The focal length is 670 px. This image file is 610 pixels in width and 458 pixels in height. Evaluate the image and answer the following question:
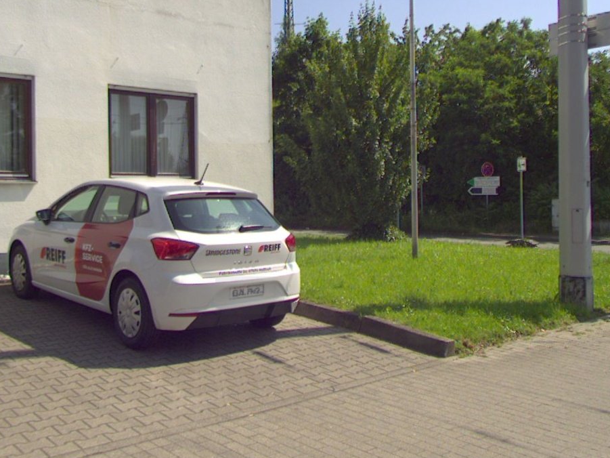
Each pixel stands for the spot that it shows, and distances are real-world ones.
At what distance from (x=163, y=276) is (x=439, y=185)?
2694 cm

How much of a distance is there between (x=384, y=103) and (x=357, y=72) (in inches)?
48.0

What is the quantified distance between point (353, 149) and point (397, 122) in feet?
5.00

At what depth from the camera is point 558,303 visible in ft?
26.9

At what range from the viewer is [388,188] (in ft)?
56.2

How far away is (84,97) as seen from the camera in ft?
32.3

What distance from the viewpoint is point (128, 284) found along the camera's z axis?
5.83 meters

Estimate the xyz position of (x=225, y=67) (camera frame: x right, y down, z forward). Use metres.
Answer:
(-1.42, -2.74, 11.65)

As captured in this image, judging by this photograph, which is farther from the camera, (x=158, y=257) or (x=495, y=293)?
(x=495, y=293)

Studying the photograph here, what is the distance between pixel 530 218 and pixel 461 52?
925 cm

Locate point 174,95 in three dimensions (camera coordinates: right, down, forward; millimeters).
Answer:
(-2199, -2156, 11088)

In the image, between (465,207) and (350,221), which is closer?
(350,221)

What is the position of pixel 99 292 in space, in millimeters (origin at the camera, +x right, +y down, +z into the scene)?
(-1958, 582, 6282)

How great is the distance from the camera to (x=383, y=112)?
710 inches

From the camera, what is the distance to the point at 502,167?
30.4 metres

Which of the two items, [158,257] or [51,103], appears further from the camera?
[51,103]

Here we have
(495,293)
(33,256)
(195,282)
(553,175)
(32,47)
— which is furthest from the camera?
(553,175)

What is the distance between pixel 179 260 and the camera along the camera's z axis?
559cm

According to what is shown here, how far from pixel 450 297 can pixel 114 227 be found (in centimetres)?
396

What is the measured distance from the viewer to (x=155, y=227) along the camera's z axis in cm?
577

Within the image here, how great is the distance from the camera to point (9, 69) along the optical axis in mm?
9076

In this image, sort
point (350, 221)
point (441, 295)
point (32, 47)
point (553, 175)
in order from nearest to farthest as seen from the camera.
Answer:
point (441, 295) → point (32, 47) → point (350, 221) → point (553, 175)

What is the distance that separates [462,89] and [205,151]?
68.9 ft
